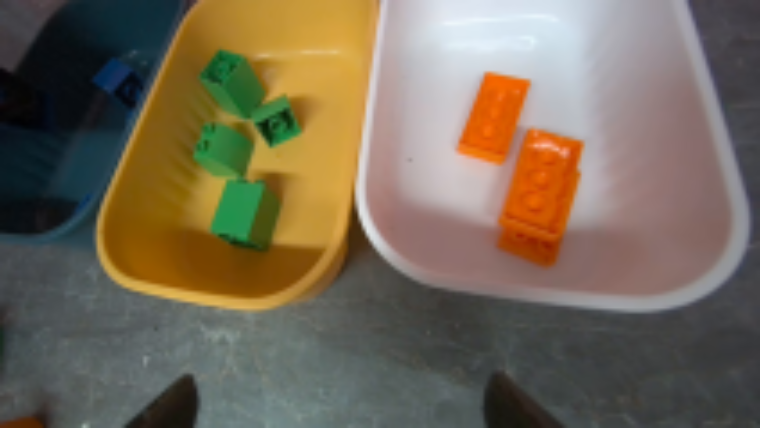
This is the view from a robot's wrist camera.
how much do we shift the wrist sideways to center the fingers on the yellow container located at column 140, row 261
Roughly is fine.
Left: 13 cm

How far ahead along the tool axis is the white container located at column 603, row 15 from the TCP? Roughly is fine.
Around 18 cm

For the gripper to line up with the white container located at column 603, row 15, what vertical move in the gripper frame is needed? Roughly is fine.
Up: 12 cm

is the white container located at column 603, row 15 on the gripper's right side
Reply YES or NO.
YES

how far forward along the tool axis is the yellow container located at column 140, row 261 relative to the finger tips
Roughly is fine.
Around 10 cm

